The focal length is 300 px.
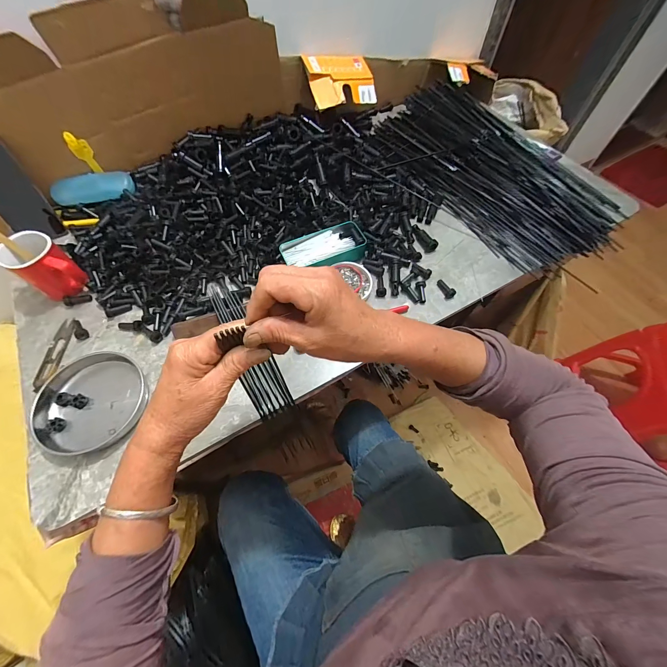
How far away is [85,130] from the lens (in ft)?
1.91

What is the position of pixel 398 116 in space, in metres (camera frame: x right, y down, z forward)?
(0.171, -0.576, 0.800)

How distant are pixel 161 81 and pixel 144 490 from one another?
0.71 meters

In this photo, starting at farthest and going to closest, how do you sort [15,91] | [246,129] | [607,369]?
[607,369], [246,129], [15,91]

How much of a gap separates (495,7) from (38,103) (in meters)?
1.15

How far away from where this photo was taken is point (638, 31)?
1.36 meters

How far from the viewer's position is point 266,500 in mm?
591

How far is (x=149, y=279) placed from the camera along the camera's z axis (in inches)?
20.95

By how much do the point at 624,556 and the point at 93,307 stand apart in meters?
0.71

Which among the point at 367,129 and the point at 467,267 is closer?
the point at 467,267

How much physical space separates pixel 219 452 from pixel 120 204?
33.42 inches

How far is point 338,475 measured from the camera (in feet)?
3.72

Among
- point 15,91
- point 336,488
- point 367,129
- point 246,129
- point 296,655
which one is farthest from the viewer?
point 336,488

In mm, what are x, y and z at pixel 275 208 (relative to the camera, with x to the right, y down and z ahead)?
(-118, -253, 610)

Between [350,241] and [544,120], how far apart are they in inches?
29.70

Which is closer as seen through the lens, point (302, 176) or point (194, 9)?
point (194, 9)

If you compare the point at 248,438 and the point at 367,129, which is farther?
the point at 248,438

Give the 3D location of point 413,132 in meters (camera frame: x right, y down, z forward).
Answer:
(0.202, -0.509, 0.761)

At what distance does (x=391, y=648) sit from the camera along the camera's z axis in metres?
0.26

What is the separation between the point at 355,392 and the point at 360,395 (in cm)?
2.3

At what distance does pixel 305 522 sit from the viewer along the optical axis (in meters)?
0.61

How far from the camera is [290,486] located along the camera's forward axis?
3.705ft

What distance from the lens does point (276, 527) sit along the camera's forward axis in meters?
0.56
